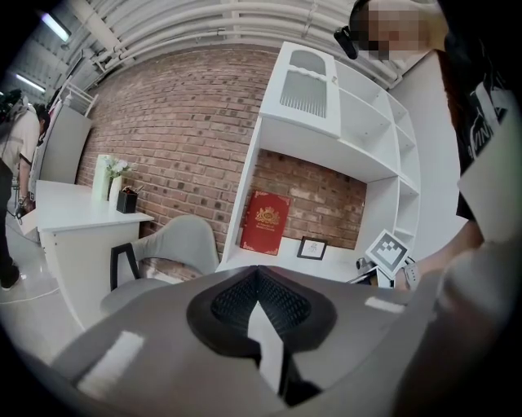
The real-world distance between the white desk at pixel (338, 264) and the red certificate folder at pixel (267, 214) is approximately 49 centimetres.
